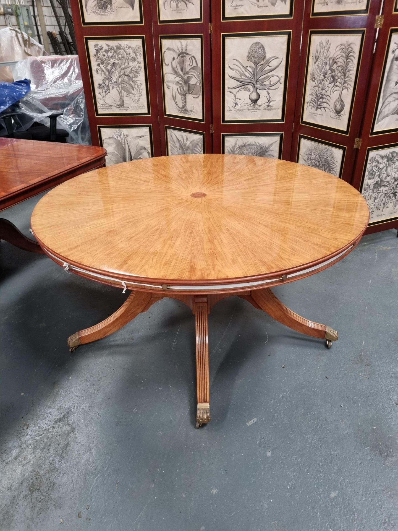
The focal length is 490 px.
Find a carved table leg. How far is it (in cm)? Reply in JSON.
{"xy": [202, 360], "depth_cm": 199.7}
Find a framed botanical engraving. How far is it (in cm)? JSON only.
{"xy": [331, 78], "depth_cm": 284.6}
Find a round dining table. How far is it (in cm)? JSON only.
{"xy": [201, 236], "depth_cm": 171.9}
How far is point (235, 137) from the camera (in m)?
3.30
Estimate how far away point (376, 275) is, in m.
2.81
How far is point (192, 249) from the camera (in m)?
1.64
